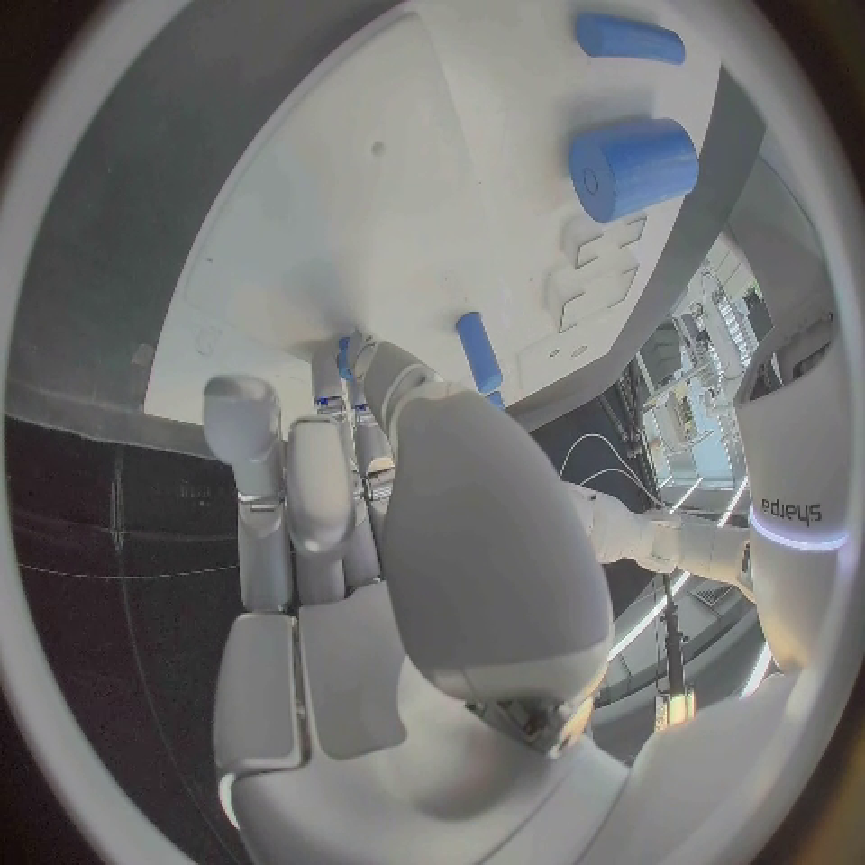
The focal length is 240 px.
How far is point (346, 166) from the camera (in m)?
0.065
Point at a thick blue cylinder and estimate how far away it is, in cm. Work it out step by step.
Pixel: (473, 334)
Edge pixels: (466, 314), (492, 390)
Size in the image = √((492 - 466)² + (390 - 314)²) = 80 px
True size ≈ 4.5 cm
Depth = focal length × true size / size in the image = 240 × 4.5 / 80 = 13.5 cm
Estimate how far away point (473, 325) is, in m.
0.145
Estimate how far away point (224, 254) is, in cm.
7.0
